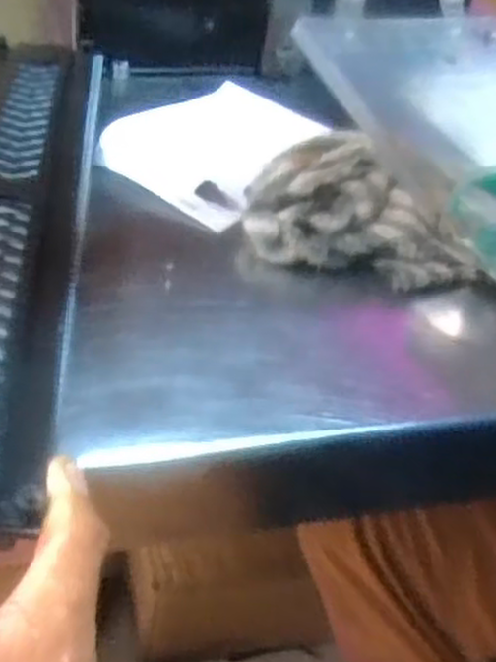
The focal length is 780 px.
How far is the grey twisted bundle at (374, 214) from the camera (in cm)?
39.7
